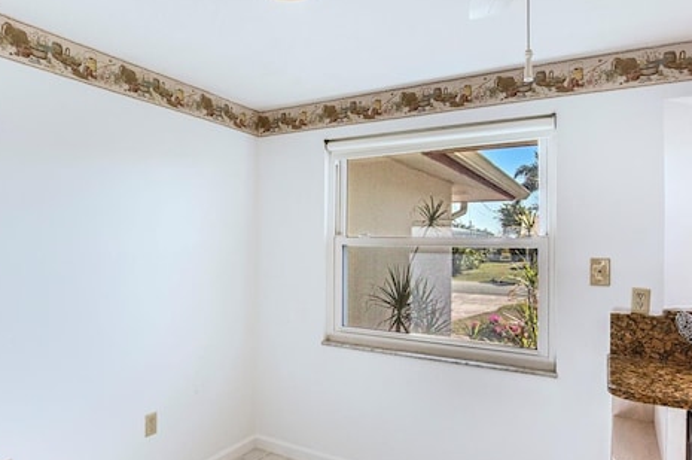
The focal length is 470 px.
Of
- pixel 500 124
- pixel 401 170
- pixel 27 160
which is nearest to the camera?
pixel 27 160

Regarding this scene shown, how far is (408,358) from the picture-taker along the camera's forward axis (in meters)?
2.60

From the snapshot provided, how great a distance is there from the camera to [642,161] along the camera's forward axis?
212cm

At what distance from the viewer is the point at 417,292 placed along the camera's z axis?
9.06 ft

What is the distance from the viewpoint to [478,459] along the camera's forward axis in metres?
2.38

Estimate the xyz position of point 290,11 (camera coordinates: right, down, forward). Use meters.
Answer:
(-0.21, -0.83, 1.82)

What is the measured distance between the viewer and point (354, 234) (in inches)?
118

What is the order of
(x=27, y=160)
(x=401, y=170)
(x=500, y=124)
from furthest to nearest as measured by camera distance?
(x=401, y=170), (x=500, y=124), (x=27, y=160)

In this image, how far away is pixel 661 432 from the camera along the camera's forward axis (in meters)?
1.63

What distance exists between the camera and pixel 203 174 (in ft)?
9.10

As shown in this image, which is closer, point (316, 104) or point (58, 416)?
point (58, 416)

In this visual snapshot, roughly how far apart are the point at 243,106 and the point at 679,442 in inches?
109

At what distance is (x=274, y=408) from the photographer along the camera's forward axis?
10.0 feet

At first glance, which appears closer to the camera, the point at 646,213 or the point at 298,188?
the point at 646,213

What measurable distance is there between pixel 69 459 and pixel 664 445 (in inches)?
93.6

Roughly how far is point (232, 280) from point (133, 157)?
99cm

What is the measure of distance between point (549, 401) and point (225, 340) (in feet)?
6.19

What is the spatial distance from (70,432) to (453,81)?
8.37 feet

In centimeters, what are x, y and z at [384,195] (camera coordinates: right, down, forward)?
(24, -21, 292)

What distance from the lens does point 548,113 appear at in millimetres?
2309

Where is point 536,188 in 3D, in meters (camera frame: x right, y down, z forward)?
(0.97, -0.21, 2.43)

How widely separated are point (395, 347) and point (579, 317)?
39.6 inches
